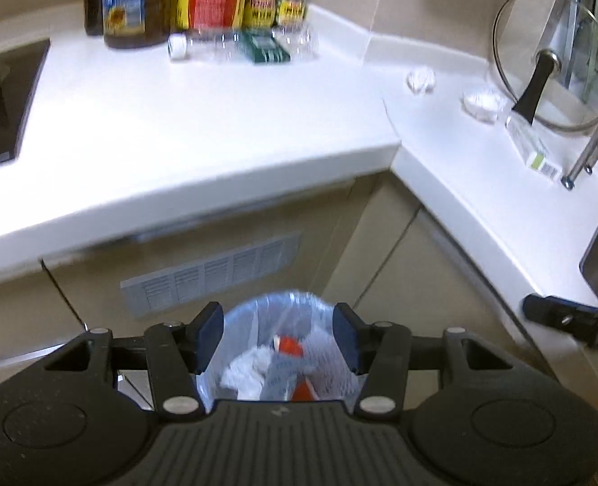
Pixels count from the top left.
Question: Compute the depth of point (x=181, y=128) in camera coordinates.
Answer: 11 in

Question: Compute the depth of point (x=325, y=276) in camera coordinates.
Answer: 23 in

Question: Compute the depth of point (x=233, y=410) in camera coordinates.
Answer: 2 in

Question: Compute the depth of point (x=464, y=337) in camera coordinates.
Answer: 4 in

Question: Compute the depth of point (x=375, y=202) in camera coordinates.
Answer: 17 in

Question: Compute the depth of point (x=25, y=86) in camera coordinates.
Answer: 11 in

